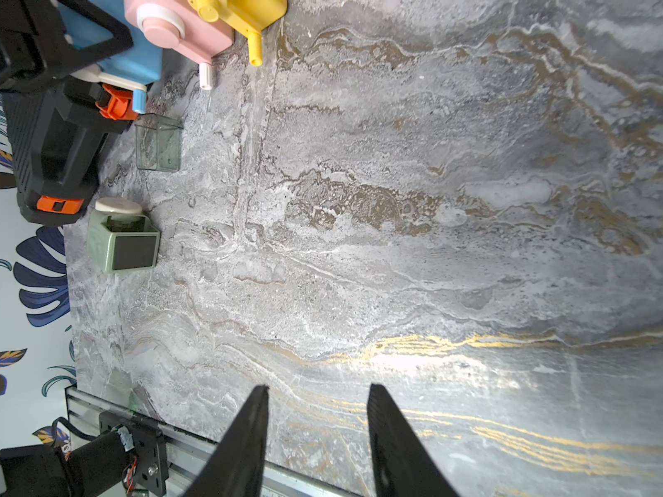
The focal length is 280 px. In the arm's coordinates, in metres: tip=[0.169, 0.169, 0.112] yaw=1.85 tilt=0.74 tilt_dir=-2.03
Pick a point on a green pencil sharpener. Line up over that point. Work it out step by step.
Green pencil sharpener: at (124, 237)
Spot straight below the gripper: (413, 328)
Error right in the image ≈ -0.311 m
Error up in the image ≈ 0.058 m
Image right, in the arm's axes = (cos(yaw), sin(yaw)) = (cos(1.85), sin(1.85)) = (-0.276, 0.961)
Image up, in the arm's axes = (-sin(yaw), cos(yaw)) = (-0.961, -0.276)
Move = error right * image right + error up * image up = -0.311 * (-0.276, 0.961) + 0.058 * (-0.961, -0.276) = (0.030, -0.315) m
Target = tip + move = (0.169, 0.169) + (0.030, -0.315) = (0.199, -0.146) m
Length of the move = sqrt(0.030^2 + (-0.315)^2) = 0.316 m
Lined up before moving (within 0.02 m)? 0.316 >= 0.02, so no
